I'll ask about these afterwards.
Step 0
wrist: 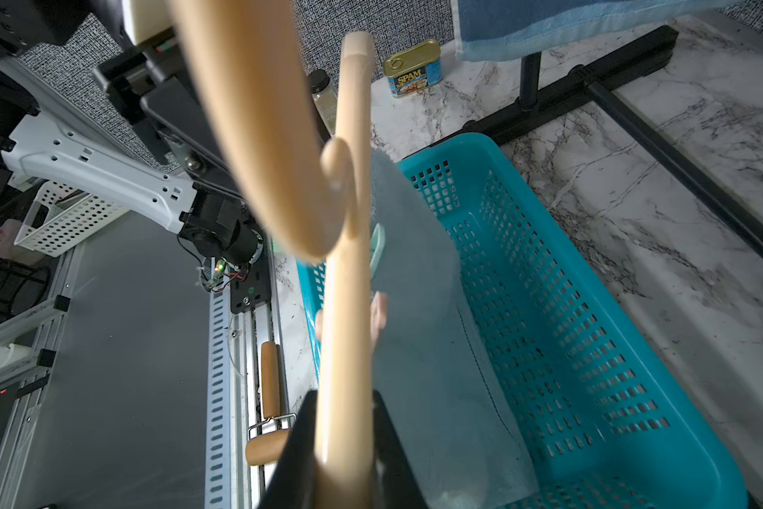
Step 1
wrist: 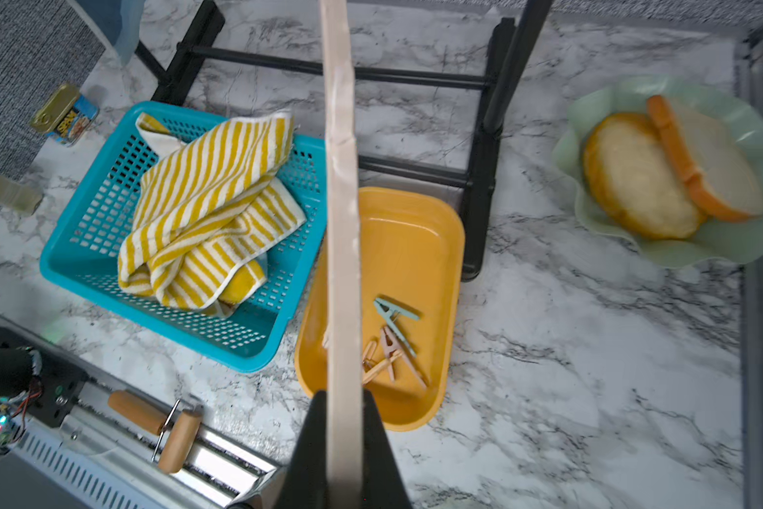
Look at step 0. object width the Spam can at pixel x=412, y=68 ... 0.094 metres
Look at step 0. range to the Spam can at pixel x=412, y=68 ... 0.578 metres
